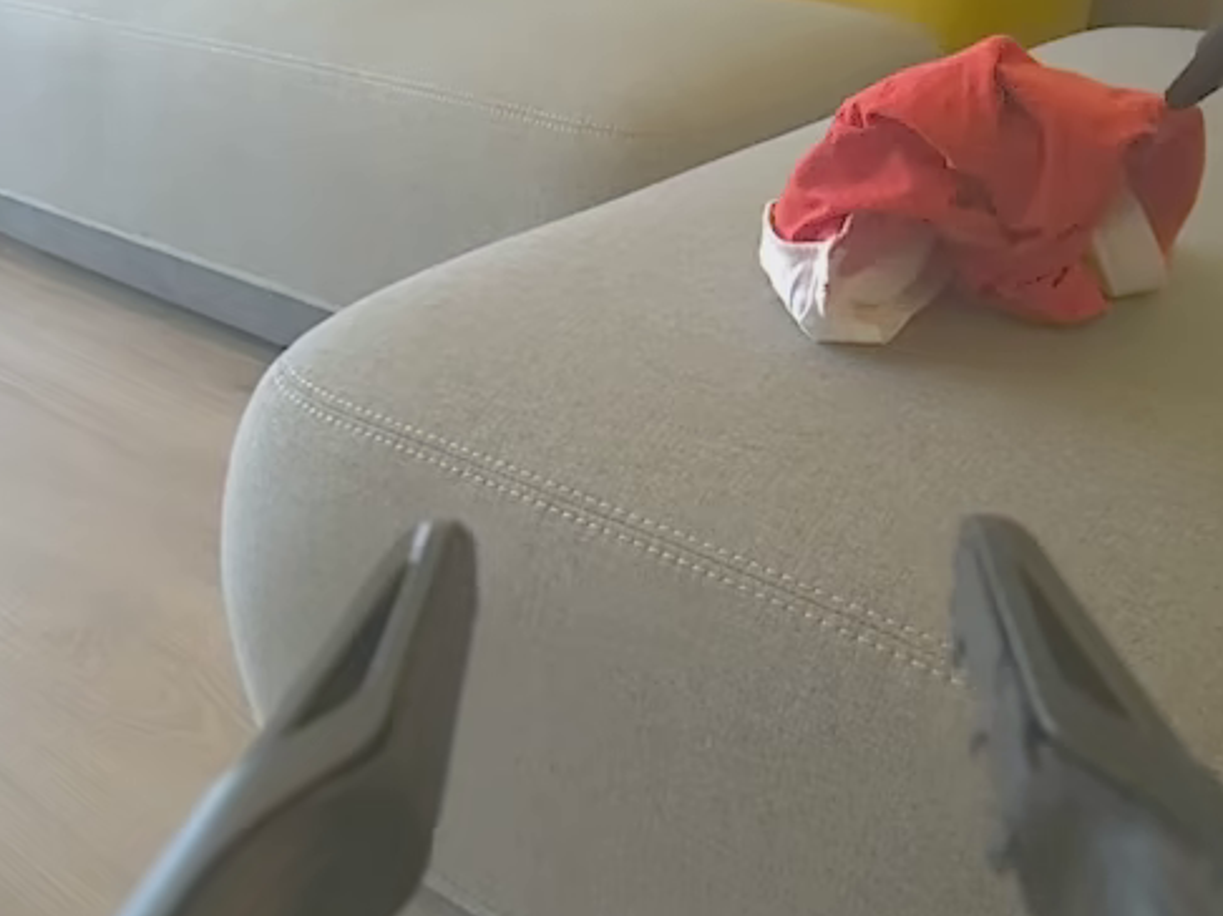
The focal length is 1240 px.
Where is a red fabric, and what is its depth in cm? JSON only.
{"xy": [985, 147], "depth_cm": 46.5}
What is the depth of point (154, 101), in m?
1.160
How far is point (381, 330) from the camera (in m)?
0.561
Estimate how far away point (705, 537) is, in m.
0.446
